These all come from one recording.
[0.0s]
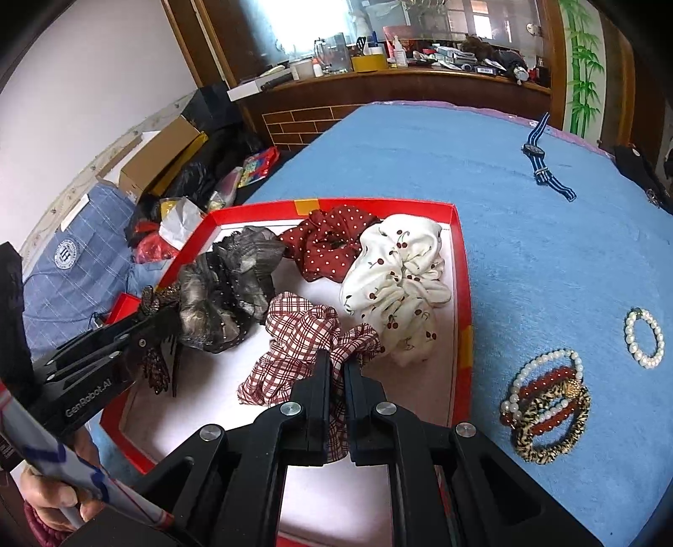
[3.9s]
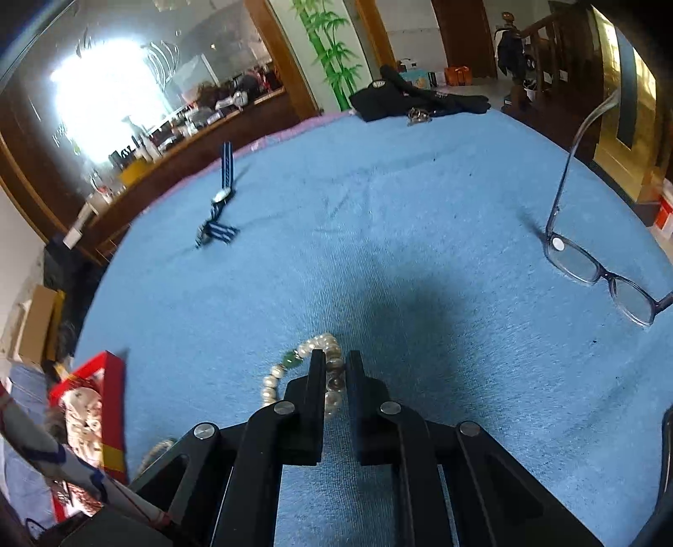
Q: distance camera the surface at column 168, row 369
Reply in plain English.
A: Around 20.8 centimeters.
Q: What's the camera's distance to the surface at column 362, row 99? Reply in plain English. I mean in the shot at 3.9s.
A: Around 38.2 centimeters.
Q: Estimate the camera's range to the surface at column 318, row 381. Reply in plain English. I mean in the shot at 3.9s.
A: Its depth is about 9.8 centimeters.
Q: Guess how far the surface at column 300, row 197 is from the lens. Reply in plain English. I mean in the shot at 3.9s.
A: It's 29.6 centimeters away.
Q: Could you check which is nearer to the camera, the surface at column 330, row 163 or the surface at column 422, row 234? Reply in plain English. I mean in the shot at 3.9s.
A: Pretty sure it's the surface at column 422, row 234.
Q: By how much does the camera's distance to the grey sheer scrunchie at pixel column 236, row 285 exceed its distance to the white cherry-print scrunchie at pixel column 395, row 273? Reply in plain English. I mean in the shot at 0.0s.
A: It's 2.9 centimeters deeper.
